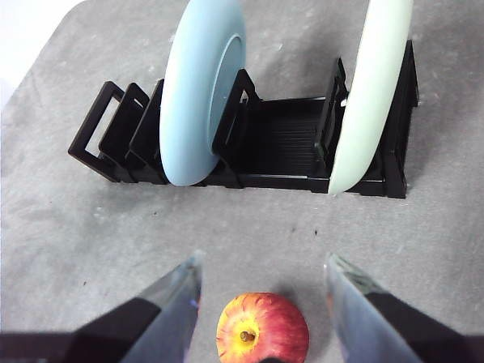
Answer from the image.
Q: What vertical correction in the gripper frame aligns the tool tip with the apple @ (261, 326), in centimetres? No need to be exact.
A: You'd move 12 centimetres down.
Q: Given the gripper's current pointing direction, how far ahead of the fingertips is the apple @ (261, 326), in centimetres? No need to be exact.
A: Estimated 10 centimetres.
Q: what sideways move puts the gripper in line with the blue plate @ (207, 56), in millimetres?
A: Looks like 45 millimetres to the left.
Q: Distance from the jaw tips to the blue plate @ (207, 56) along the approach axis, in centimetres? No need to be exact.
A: That'd be 19 centimetres.
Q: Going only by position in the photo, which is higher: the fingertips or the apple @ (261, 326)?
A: In the photo, the fingertips appear higher than the apple @ (261, 326).
